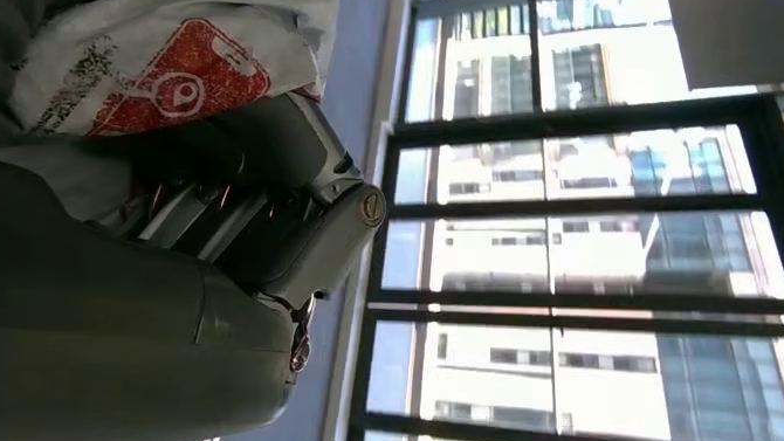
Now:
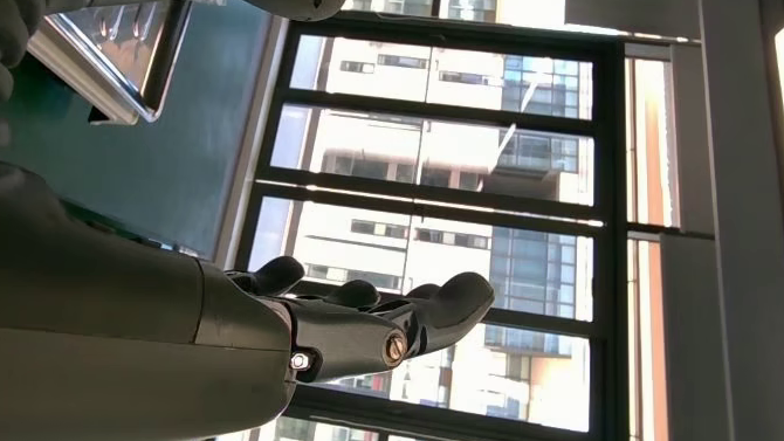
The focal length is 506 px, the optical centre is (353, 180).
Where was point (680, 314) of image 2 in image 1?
out of view
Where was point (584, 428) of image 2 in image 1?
out of view
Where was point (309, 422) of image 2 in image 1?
out of view
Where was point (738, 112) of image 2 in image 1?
out of view
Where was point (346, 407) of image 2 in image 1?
out of view
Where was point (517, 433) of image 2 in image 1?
out of view
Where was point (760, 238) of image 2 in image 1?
out of view
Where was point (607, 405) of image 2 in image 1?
out of view
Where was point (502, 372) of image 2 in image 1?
out of view
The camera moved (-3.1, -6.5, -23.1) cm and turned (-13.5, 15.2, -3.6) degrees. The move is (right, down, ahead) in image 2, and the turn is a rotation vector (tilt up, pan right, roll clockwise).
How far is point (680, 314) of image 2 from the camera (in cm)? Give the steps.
Same point in image 1: out of view, so can't triangulate
Estimated depth ≈ 230.9 cm
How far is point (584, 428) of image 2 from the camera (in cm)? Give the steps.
Same point in image 1: out of view, so can't triangulate
Estimated depth ≈ 229.8 cm
